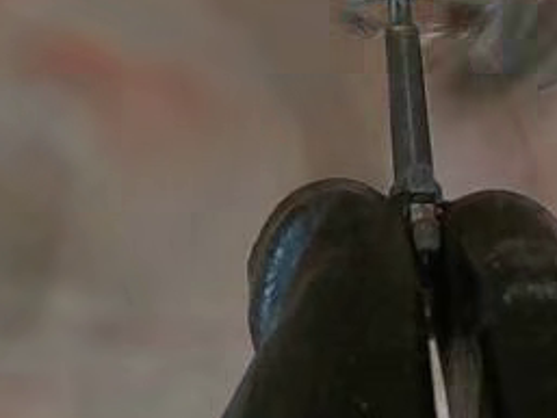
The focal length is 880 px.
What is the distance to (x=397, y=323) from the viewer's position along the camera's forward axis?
6.9 cm

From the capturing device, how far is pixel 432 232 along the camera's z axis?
0.09 metres

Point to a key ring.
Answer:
(423, 3)

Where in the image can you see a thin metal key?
(404,81)

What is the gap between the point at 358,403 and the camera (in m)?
0.06

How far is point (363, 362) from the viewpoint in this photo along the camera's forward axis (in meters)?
0.06

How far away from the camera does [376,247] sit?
3.12 inches

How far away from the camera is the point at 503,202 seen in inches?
3.46

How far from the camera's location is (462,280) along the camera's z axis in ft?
0.26

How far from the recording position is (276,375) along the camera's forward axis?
6.5 cm
